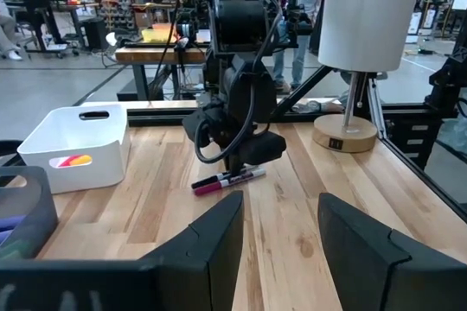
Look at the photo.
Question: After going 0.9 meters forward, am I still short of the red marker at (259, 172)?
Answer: no

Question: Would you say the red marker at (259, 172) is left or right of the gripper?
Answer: left

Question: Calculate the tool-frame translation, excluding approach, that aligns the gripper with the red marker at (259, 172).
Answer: left by 0.012 meters, then down by 0.144 meters

